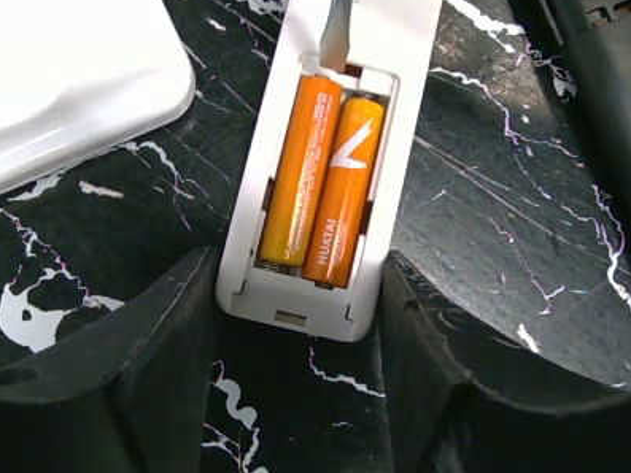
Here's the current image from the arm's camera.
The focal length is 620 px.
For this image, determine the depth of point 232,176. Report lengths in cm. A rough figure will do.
16 centimetres
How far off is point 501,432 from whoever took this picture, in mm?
62 millimetres
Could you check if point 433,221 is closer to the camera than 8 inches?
yes
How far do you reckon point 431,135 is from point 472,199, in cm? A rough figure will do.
2 centimetres
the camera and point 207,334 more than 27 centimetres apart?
no
